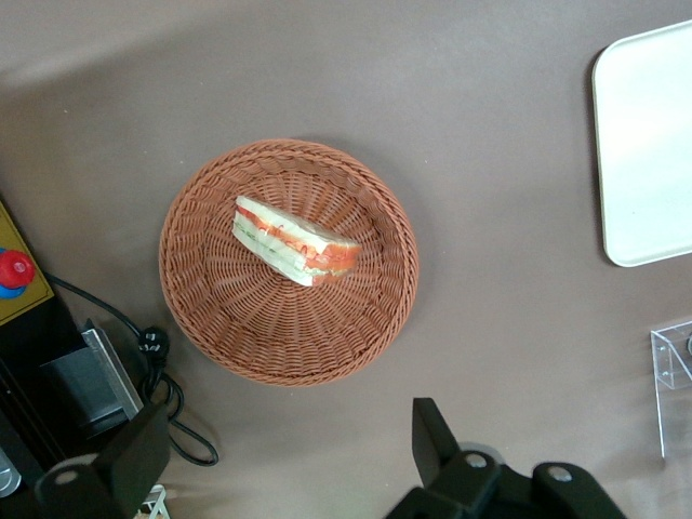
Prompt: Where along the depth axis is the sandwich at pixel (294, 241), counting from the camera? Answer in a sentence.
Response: The sandwich at pixel (294, 241) appears at a camera distance of 45.8 centimeters.

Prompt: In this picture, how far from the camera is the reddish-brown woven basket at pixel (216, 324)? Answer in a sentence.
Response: In camera coordinates, the reddish-brown woven basket at pixel (216, 324) has a depth of 51.1 centimeters.

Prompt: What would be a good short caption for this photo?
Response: Sandwich in a woven basket

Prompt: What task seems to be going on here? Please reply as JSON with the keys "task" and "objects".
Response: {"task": "possibly picking up the sandwich from the basket or having just placed it there", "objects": ["sandwich", "woven basket", "white tray"]}

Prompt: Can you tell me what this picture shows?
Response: A view from above shows a wedge-shaped sandwich in a round woven basket on a grey surface, with a white tray at the right, a red button on a yellow panel and a black cable at the left, and black gripper parts along the bottom.

